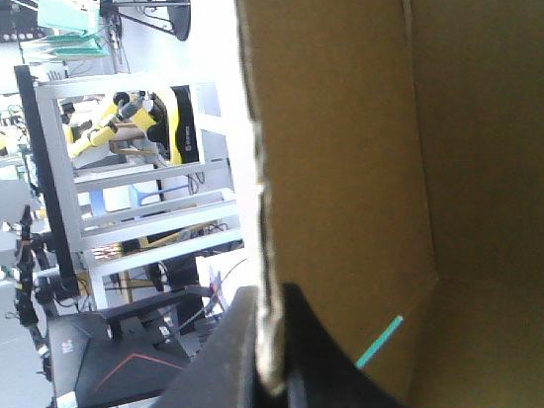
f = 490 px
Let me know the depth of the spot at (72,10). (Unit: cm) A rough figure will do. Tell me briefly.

Estimated at 304 cm.

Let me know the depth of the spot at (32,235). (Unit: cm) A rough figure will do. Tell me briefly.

Estimated at 232 cm.

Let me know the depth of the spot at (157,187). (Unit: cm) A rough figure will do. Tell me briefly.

Estimated at 363 cm.

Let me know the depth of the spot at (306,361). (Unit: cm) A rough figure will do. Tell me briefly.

Estimated at 8 cm.

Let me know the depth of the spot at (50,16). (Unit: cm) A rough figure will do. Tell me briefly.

Estimated at 300 cm.

